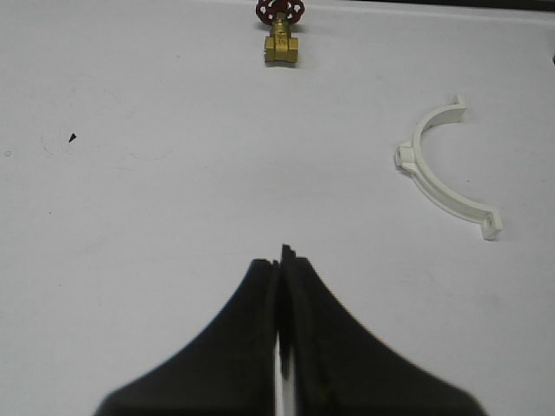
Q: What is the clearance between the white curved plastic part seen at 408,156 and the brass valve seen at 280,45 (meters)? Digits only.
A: 0.141
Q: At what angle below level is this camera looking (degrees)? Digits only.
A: 59
